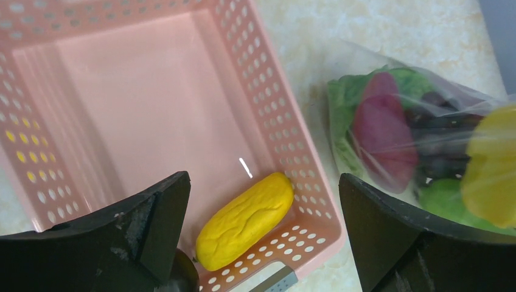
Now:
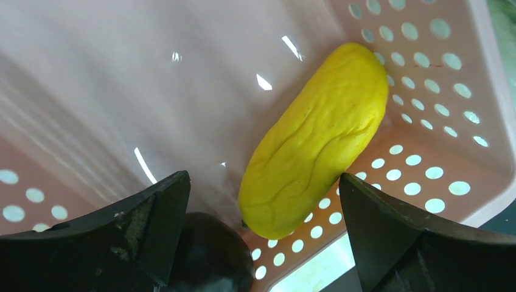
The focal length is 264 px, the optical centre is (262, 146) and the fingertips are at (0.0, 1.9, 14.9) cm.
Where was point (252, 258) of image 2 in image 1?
[198, 287]
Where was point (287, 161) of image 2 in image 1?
[235, 217]
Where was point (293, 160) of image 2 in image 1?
[238, 217]
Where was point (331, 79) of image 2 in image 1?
[265, 183]
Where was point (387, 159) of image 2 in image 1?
[290, 232]
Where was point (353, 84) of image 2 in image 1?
[275, 187]
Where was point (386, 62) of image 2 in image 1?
[295, 187]
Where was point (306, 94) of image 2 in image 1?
[251, 189]
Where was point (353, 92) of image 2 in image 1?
[274, 190]
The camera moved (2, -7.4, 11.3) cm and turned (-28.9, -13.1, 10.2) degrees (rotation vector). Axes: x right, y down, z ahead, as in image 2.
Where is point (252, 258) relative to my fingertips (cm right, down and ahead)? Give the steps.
Match in image 1: (198, 287)
Lens distortion: small
Corrected for the turn = (198, 287) rotated by (28.9, 13.1, -10.2) degrees = (276, 144)
Disparity in y = 144 - 258 = -114 px
Pixels from centre = 144 - 146 = -2 px
Depth = (focal length * move down - pixels from centre * move ahead) / disparity = (264 * (-7.4) - (-2) * 11.3) / (-114) = (-1953.6 - (-22.6)) / (-114) = -1931 / (-114) = 16.9 cm
Right of the camera = (x - centre x) * depth / focal length = (252 - 262) * 16.9 / 264 = -0.6 cm
Down from the camera = (y - centre y) * depth / focal length = (258 - 146) * 16.9 / 264 = 7.2 cm
From the fingertips = (right, down, depth) - fingertips = (-0.6, 7.2, 16.9) - (0.0, 1.9, 14.9) = (-0.6, 5.3, 2.0) cm
Would closing now pinch that exact spot? no
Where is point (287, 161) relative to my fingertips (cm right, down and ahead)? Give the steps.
Match in image 1: (235, 217)
Lens distortion: small
Corrected for the turn = (235, 217) rotated by (28.9, 13.1, -10.2) degrees = (298, 79)
Disparity in y = 79 - 161 = -82 px
Pixels from centre = 79 - 146 = -67 px
Depth = (focal length * move down - pixels from centre * move ahead) / disparity = (264 * (-7.4) - (-67) * 11.3) / (-82) = (-1953.6 - (-757.1)) / (-82) = -1196.5 / (-82) = 14.6 cm
Right of the camera = (x - centre x) * depth / focal length = (287 - 262) * 14.6 / 264 = 1.4 cm
Down from the camera = (y - centre y) * depth / focal length = (161 - 146) * 14.6 / 264 = 0.8 cm
From the fingertips = (right, down, depth) - fingertips = (1.4, 0.8, 14.6) - (0.0, 1.9, 14.9) = (1.4, -1.1, -0.3) cm
Would closing now pinch that exact spot? maybe
